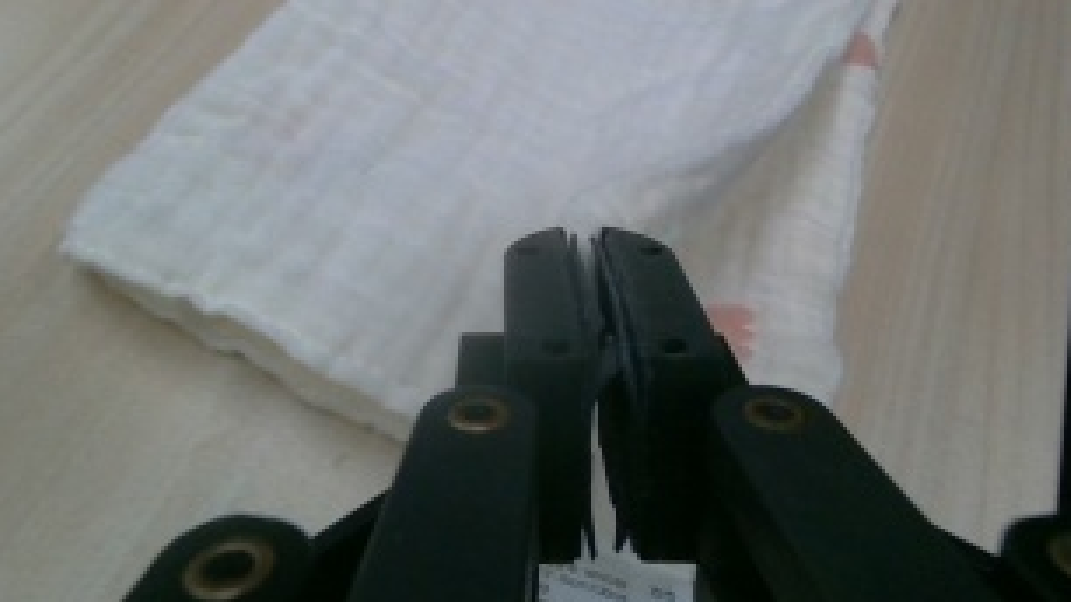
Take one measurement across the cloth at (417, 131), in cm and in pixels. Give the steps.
True size ≈ 16.2 cm
Edge pixels: (155, 131), (866, 131)
Apparent size = 866 - 155 = 711 px
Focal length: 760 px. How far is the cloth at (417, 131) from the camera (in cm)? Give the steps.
Depth = focal length * true size / apparent size = 760 * 16.2 / 711 = 17.3 cm
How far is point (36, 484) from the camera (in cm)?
12.7
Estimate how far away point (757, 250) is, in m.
0.16
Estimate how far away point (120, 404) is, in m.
0.14
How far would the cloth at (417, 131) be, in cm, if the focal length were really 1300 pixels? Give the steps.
Depth = focal length * true size / apparent size = 1300 * 16.2 / 711 = 29.6 cm
